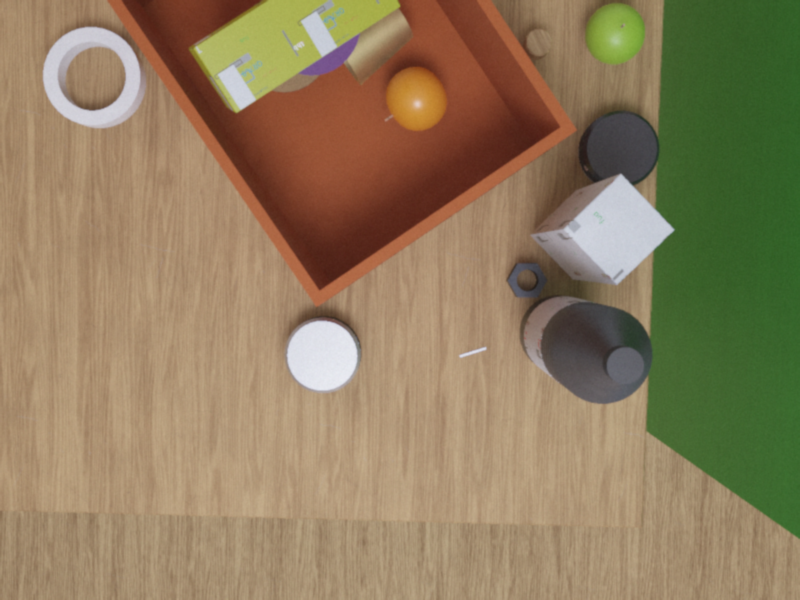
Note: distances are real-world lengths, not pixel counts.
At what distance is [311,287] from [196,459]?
1.003ft

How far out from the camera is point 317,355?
100.3cm

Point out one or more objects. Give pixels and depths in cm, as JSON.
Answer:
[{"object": "nut", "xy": [537, 286], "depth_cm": 101.5}, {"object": "cylinder", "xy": [537, 44], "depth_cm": 99.9}]

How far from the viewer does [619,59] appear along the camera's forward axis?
0.982 m

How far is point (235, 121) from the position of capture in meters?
1.023

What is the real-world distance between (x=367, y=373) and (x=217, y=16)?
0.438 metres

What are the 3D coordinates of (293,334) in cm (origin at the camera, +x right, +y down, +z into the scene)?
(-11.8, 3.8, 100.4)

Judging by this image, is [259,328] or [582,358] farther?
[259,328]

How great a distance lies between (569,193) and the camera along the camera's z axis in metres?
1.030

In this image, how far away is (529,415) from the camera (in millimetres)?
1042

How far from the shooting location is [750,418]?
1.211 meters

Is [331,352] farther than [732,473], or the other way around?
[732,473]

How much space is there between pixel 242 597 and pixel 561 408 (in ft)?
3.833

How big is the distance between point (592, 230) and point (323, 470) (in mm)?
433

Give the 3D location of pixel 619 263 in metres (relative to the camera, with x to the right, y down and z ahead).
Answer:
(0.200, -0.033, 0.823)

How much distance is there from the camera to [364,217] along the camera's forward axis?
1028 mm

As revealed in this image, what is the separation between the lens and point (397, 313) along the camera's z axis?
1.036 metres
